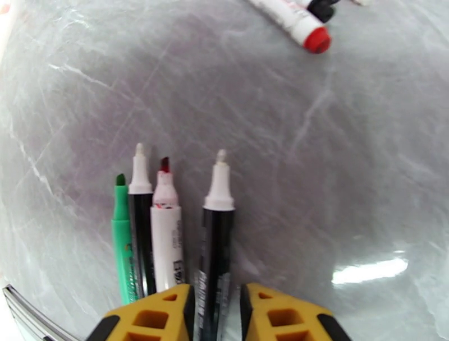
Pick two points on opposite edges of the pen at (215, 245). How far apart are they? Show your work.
Actual span ≈ 1.3 cm
Edges: (201, 244), (229, 246)
Span in pixels = sqrt((229 - 201)^2 + (246 - 244)^2) = 28 px
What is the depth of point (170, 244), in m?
0.111
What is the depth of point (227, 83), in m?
0.114
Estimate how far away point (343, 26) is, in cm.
9.2
